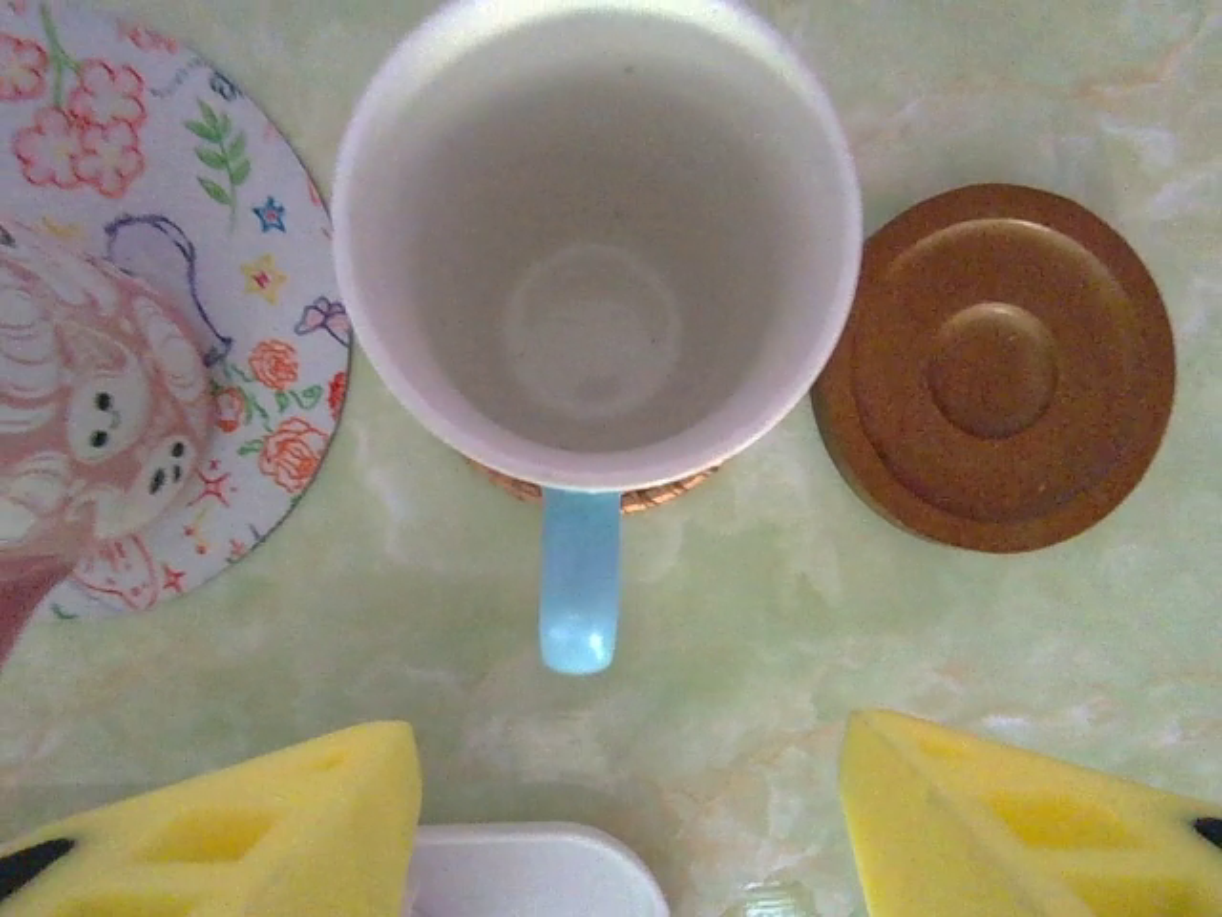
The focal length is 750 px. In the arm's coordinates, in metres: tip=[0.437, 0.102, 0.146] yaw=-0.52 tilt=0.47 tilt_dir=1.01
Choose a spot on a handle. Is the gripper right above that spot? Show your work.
Handle: at (579, 597)
Spot straight below the gripper: (618, 597)
Gap right in the picture ≈ -0.007 m
Gap up in the picture ≈ 0.014 m
Picture right, in the arm's axes = (cos(yaw), sin(yaw)) = (cos(-0.52), sin(-0.52)) = (0.868, -0.497)
Picture up, in the arm's axes = (-sin(yaw), cos(yaw)) = (0.497, 0.868)
Move = gap right × picture right + gap up × picture up = -0.007 × (0.868, -0.497) + 0.014 × (0.497, 0.868) = (0.001, 0.016) m
New position = tip + move = (0.437, 0.102) + (0.001, 0.016) = (0.438, 0.118) m
Distance to move = √(0.001² + 0.016²) = 0.016 m
Lined up (within 0.02 m)? 0.016 < 0.02, so yes
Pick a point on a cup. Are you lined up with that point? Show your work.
Cup: at (579, 134)
Spot straight below the gripper: (618, 597)
Gap right in the picture ≈ -0.005 m
Gap up in the picture ≈ 0.104 m
Picture right, in the arm's axes = (cos(yaw), sin(yaw)) = (cos(-0.52), sin(-0.52)) = (0.868, -0.497)
Picture up, in the arm's axes = (-sin(yaw), cos(yaw)) = (0.497, 0.868)
Move = gap right × picture right + gap up × picture up = -0.005 × (0.868, -0.497) + 0.104 × (0.497, 0.868) = (0.047, 0.093) m
New position = tip + move = (0.437, 0.102) + (0.047, 0.093) = (0.484, 0.195) m
Distance to move = √(0.047² + 0.093²) = 0.104 m
Lined up (within 0.02 m)? 0.104 ≥ 0.02, so no
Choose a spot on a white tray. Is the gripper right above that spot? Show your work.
White tray: at (472, 870)
Spot straight below the gripper: (618, 597)
Gap right in the picture ≈ -0.045 m
Gap up in the picture ≈ -0.080 m
Picture right, in the arm's axes = (cos(yaw), sin(yaw)) = (cos(-0.52), sin(-0.52)) = (0.868, -0.497)
Picture up, in the arm's axes = (-sin(yaw), cos(yaw)) = (0.497, 0.868)
Move = gap right × picture right + gap up × picture up = -0.045 × (0.868, -0.497) + (-0.080) × (0.497, 0.868) = (-0.079, -0.047) m
New position = tip + move = (0.437, 0.102) + (-0.079, -0.047) = (0.358, 0.055) m
Distance to move = √((-0.079)² + (-0.047)²) = 0.092 m
Lined up (within 0.02 m)? 0.092 ≥ 0.02, so no
